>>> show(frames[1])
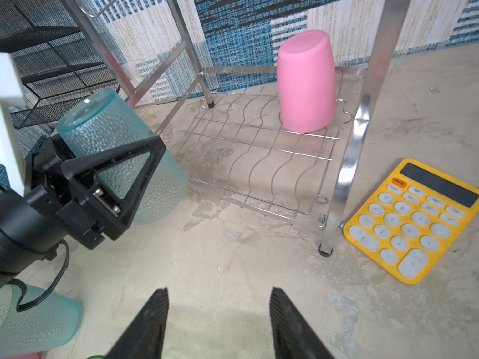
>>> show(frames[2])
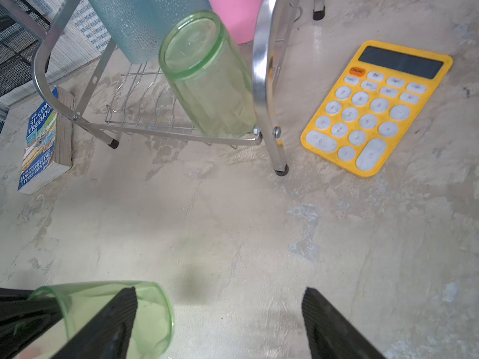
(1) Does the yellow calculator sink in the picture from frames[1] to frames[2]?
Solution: no
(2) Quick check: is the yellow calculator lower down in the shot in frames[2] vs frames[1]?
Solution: no
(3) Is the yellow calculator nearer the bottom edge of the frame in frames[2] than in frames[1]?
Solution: no
